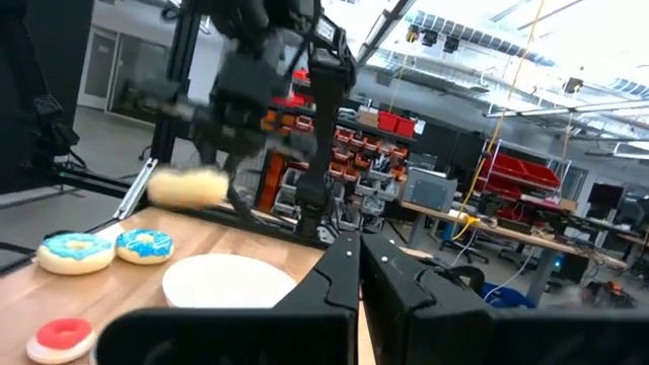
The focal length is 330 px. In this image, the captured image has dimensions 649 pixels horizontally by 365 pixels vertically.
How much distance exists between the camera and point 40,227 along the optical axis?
6.673ft

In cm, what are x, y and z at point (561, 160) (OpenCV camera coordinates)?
(325.4, -32.9, 452.3)

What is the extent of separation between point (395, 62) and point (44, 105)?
442.6 centimetres

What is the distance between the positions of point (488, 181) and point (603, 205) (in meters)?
1.686

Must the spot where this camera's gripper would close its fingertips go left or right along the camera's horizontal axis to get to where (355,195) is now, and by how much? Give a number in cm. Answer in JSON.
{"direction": "right", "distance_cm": 19.1}

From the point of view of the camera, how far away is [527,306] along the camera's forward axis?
2.465 m

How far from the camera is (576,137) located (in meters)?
4.545

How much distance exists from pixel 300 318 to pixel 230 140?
30.3 cm

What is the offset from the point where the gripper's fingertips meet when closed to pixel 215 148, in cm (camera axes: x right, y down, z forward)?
(-11.7, -5.3, 20.9)

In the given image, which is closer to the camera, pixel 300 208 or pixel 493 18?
pixel 300 208

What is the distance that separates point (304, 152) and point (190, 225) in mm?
439

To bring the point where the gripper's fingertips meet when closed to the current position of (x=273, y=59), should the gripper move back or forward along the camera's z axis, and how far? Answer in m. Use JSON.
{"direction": "forward", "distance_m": 0.240}

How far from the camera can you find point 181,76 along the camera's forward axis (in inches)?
26.88

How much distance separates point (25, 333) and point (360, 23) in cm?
400.8

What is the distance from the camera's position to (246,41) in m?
0.317

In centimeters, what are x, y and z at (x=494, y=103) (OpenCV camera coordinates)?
(233.1, -111.5, 454.1)

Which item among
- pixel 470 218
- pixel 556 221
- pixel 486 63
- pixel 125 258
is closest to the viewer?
pixel 125 258

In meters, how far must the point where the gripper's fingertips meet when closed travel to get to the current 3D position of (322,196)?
0.619

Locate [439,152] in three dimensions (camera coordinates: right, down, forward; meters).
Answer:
(1.460, -0.410, 4.233)

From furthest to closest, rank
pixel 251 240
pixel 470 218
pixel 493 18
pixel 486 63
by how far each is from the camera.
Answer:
pixel 486 63 > pixel 493 18 > pixel 470 218 > pixel 251 240

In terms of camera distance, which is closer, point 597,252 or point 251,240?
point 251,240

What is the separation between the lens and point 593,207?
4.078 m

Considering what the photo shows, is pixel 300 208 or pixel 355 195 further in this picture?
pixel 355 195

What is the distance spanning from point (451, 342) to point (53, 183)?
0.904 m

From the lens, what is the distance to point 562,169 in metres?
4.542

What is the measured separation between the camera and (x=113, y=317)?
369mm

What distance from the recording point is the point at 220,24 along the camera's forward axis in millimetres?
298
